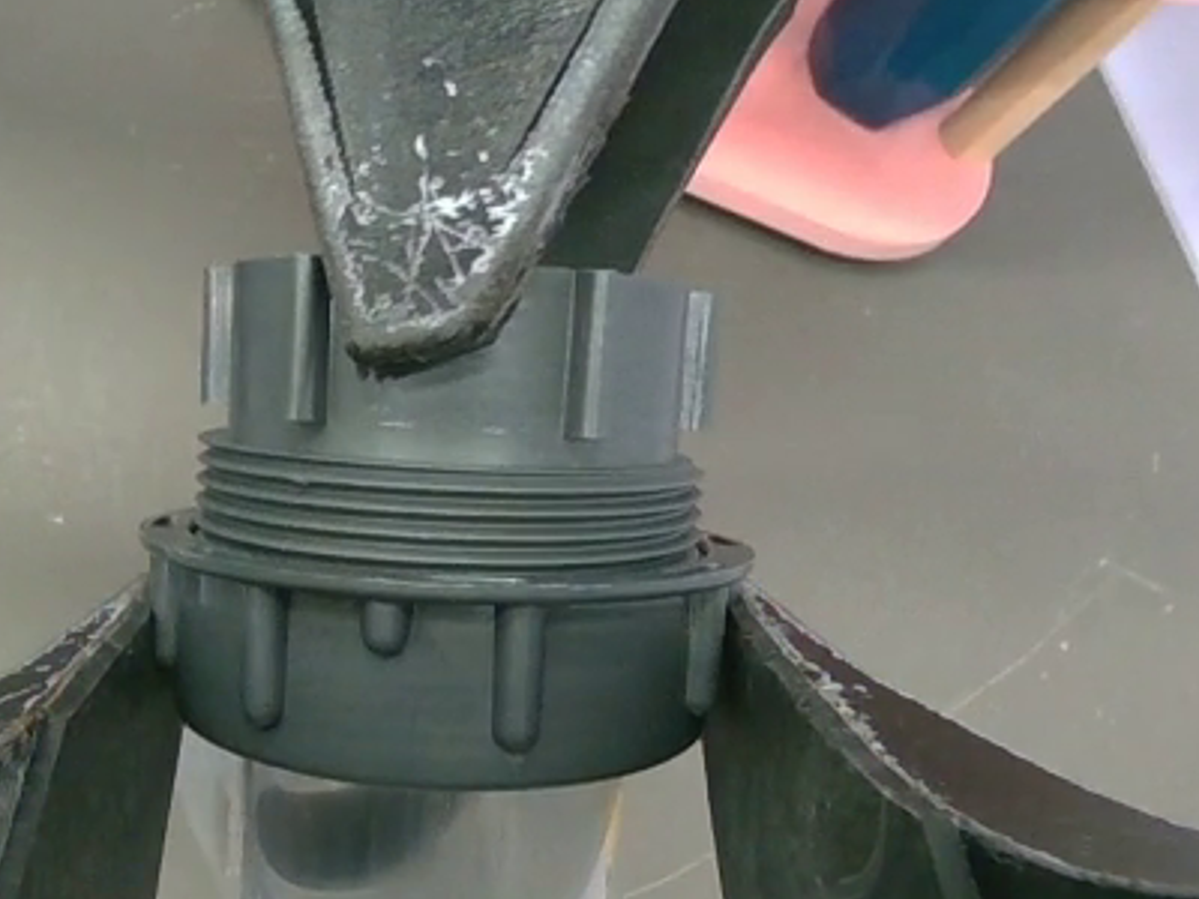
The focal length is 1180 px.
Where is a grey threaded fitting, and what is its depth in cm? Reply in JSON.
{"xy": [442, 573], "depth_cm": 10.6}
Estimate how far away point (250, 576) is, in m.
0.109
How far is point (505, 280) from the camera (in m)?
0.104
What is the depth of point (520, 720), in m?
0.105
